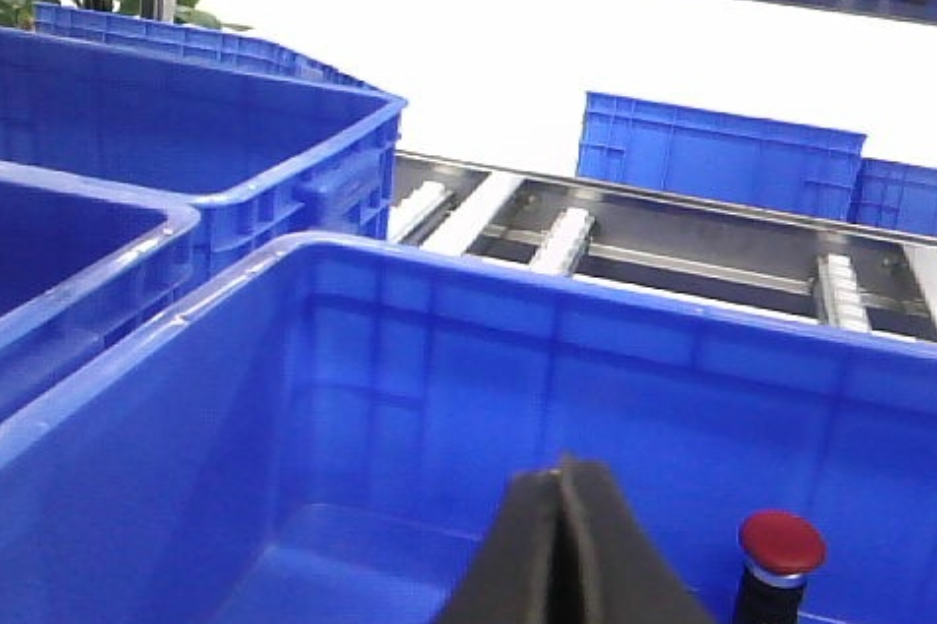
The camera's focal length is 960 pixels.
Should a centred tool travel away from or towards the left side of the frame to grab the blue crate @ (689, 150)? Away from.
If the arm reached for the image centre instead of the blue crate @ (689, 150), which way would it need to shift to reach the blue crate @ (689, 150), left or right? Right.
